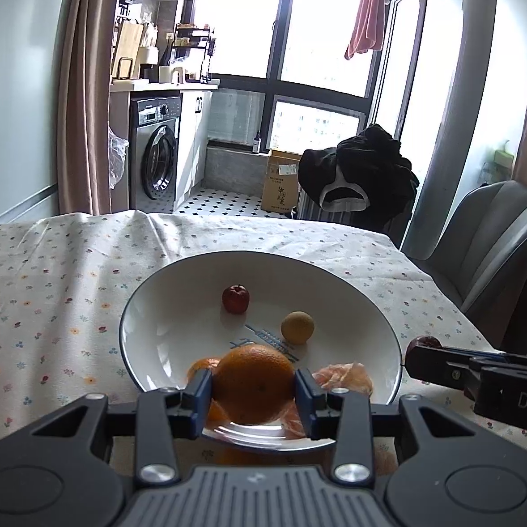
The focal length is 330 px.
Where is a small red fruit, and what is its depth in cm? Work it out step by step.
Position in the image: (235, 298)
Opposite edges: (235, 285), (235, 314)
Span in pixels = 314 - 285 = 29 px
True span: about 2.6 cm
Depth = focal length * true span / span in pixels = 330 * 2.6 / 29 = 29.6 cm
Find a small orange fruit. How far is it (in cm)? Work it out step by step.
Position in the image: (252, 382)
Opposite edges: (252, 424), (254, 344)
Span in pixels = sqrt((254 - 252)^2 + (424 - 344)^2) = 80 px
True span: about 3.6 cm
Depth = focal length * true span / span in pixels = 330 * 3.6 / 80 = 14.8 cm
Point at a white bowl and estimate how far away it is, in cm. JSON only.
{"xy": [175, 322], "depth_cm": 26.3}
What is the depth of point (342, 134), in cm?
249.7
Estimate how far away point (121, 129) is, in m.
1.309
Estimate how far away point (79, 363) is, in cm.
22.4
